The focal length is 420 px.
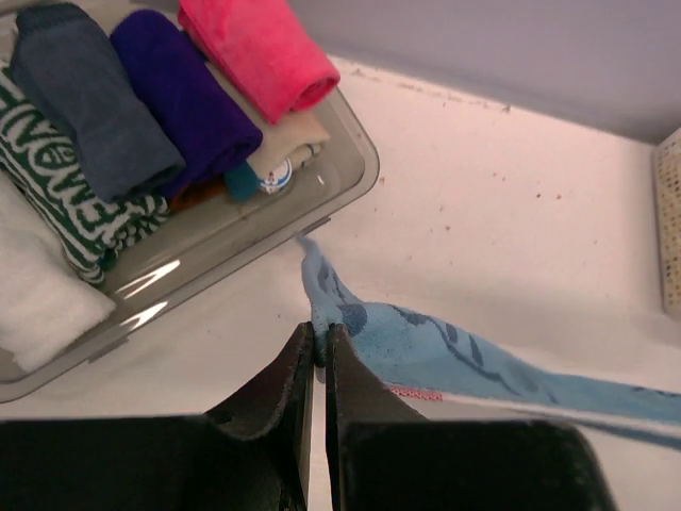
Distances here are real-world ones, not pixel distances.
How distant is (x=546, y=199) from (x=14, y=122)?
2.061ft

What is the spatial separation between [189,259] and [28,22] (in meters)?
0.242

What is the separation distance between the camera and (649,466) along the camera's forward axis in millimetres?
577

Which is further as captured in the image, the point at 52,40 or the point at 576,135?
the point at 576,135

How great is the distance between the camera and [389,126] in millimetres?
554

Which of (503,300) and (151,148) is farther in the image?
(503,300)

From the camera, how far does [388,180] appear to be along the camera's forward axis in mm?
540

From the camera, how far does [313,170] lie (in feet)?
1.682

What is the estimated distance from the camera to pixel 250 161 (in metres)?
0.422

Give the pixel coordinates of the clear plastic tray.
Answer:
(351, 186)

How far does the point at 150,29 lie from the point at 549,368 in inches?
23.67

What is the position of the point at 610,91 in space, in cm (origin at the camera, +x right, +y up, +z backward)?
(37.3, 23.8, -58.2)

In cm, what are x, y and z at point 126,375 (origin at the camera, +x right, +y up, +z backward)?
(-22.9, -12.0, -42.5)

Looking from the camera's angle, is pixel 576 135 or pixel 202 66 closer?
pixel 202 66

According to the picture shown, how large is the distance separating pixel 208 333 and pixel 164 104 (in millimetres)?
236

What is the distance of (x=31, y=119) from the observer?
0.349 m

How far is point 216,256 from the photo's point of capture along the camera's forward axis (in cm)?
46.7

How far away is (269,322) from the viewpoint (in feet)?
1.548
